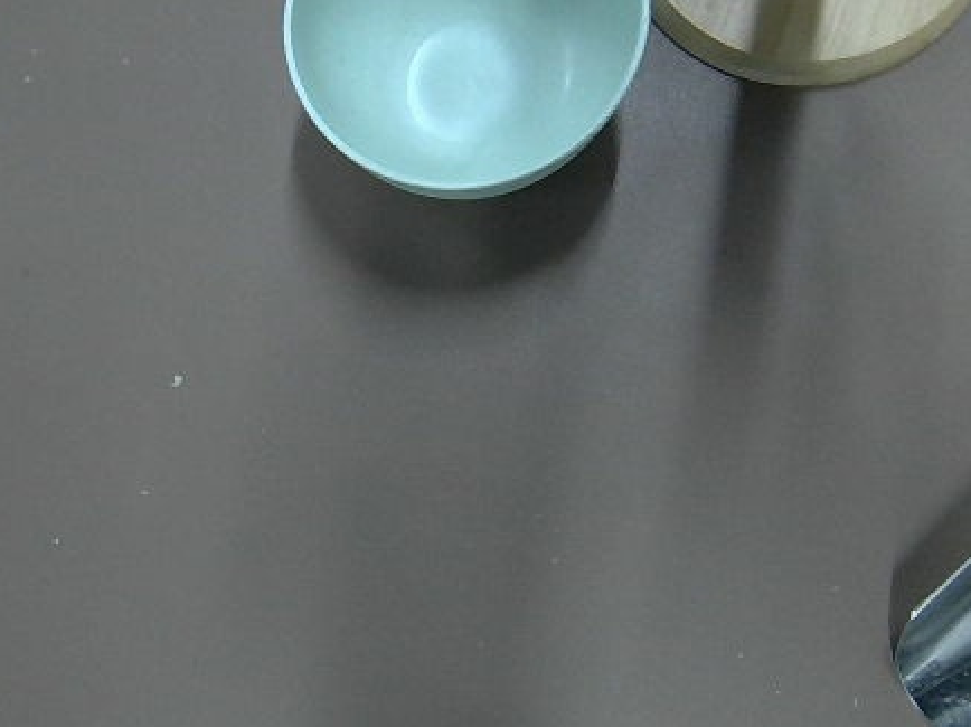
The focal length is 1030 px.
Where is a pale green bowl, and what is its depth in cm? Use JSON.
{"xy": [466, 39], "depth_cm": 42.8}
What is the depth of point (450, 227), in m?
0.428
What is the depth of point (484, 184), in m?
0.370
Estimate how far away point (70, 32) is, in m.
0.463
